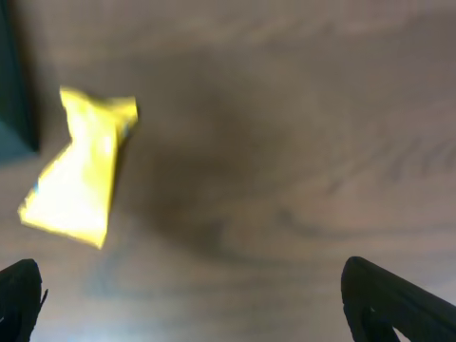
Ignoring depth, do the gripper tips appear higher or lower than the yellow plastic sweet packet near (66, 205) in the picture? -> Lower.
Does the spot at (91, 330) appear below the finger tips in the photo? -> Yes.
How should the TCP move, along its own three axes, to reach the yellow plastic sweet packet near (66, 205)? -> Left 9.6 cm, down 5.6 cm and forward 13.8 cm.
